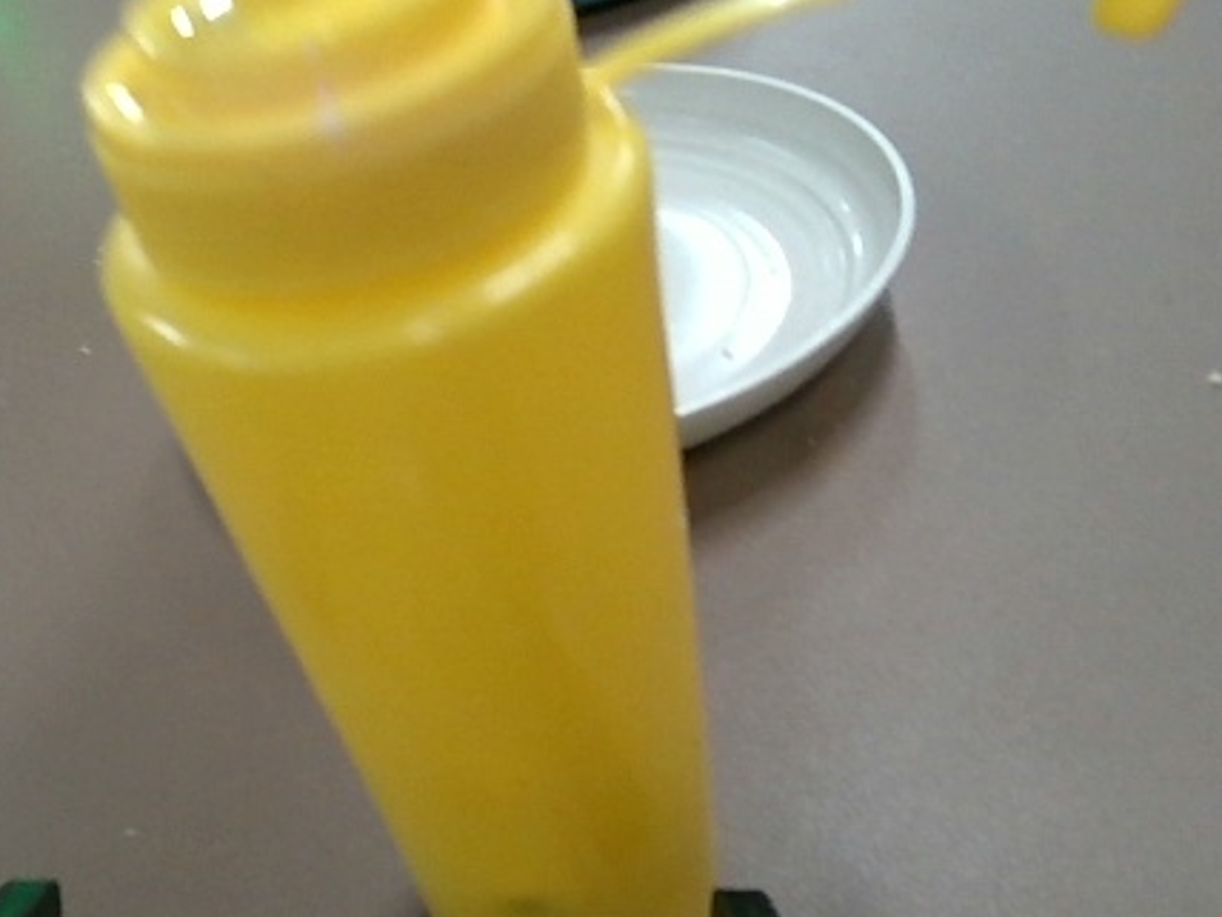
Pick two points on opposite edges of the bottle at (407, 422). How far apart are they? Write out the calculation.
True size ≈ 4.4 cm
Edge pixels: (184, 446), (670, 394)
Apparent size = √((670 − 184)² + (446 − 394)²) = 489 px
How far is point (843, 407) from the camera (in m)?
0.263
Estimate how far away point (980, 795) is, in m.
0.186
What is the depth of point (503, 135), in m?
0.076
